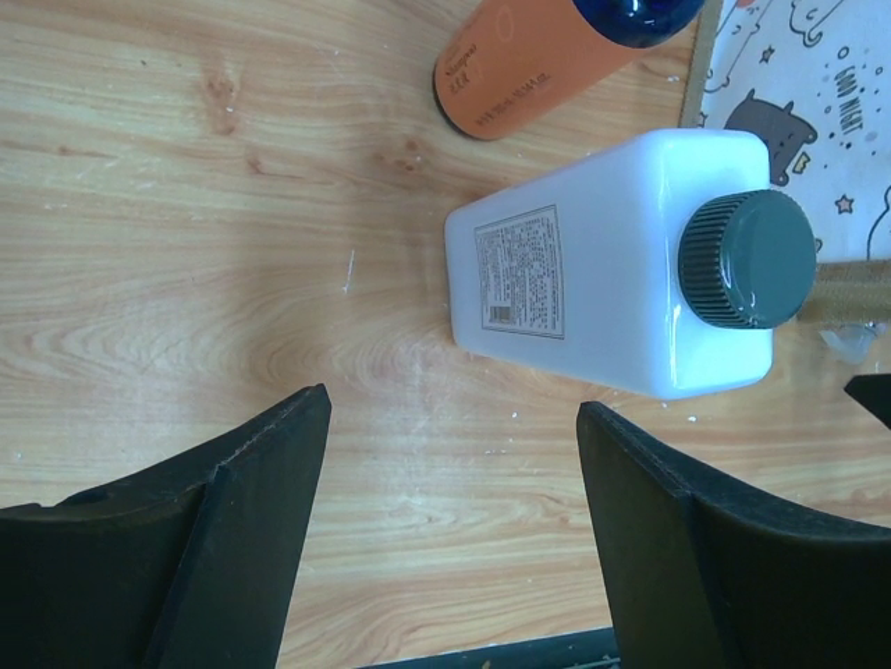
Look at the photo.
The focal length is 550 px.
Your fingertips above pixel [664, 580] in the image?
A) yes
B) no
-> A
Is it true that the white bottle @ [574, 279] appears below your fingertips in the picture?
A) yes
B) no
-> B
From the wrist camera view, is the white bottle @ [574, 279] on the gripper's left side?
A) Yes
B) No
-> B
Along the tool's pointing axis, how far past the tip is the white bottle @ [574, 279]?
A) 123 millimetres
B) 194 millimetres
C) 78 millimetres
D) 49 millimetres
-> D
